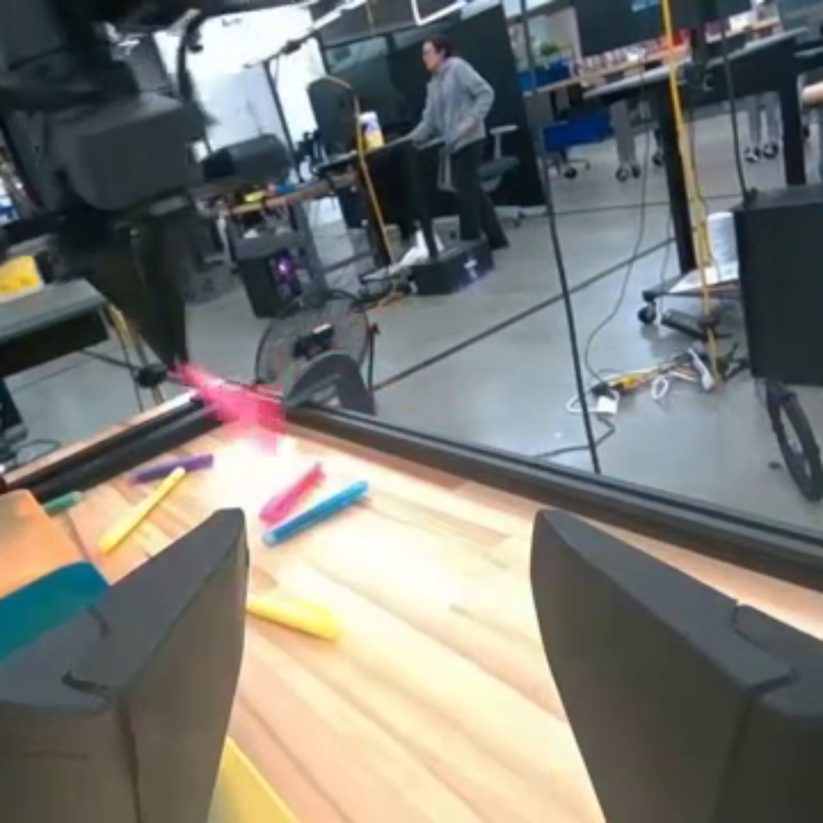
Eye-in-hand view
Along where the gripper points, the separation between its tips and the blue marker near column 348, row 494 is 0.398 m.
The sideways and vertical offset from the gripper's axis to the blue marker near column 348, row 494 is 0.006 m right and 0.192 m down.
